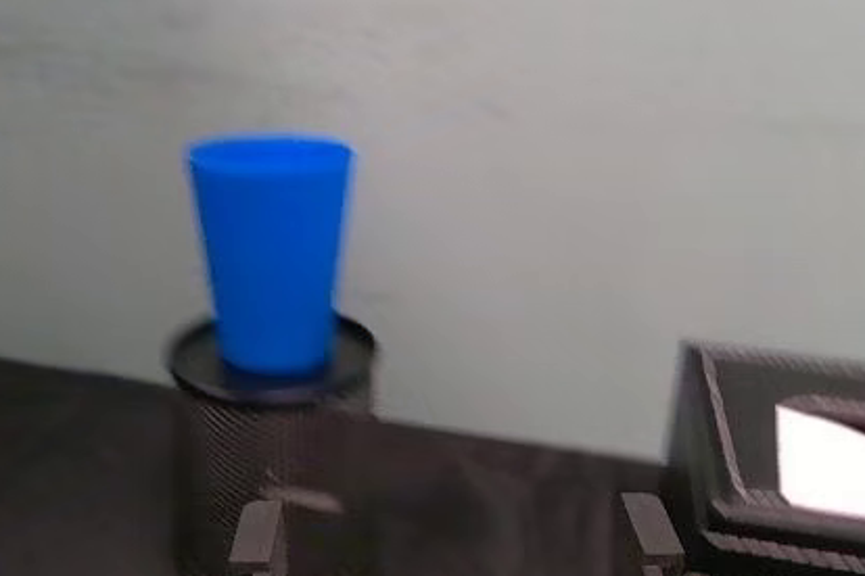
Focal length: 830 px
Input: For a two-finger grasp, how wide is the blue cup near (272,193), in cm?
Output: 4.9 centimetres.
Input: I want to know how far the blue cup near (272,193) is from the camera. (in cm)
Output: 28.1 centimetres.
